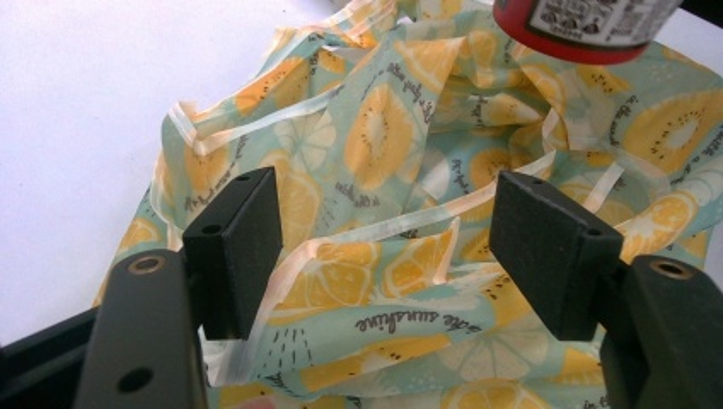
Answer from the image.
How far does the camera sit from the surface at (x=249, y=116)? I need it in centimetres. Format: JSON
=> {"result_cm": 18.9}
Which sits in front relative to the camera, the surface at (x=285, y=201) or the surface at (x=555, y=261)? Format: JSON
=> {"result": "surface at (x=555, y=261)"}
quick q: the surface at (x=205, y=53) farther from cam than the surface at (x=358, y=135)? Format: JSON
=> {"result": true}
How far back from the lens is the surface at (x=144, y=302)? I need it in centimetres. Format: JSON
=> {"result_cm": 6.3}
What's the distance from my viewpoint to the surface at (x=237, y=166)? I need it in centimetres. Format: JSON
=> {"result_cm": 17.1}
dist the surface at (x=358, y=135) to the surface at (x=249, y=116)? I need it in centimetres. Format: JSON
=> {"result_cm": 6.4}
